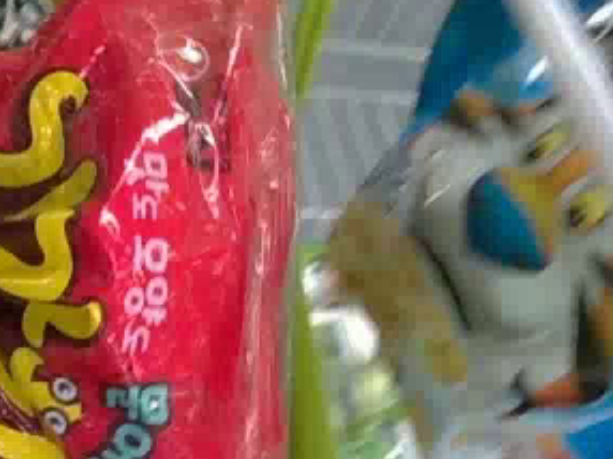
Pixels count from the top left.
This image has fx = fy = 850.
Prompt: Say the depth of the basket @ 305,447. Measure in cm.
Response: Approximately 24.0 centimeters.

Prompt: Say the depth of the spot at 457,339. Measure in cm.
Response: Approximately 42.7 centimeters.

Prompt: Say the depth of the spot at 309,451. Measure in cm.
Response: Approximately 23.9 centimeters.

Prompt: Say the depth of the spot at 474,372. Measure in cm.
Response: Approximately 41.9 centimeters.

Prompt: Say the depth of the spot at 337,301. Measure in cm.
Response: Approximately 53.0 centimeters.

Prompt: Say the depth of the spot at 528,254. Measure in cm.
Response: Approximately 39.8 centimeters.

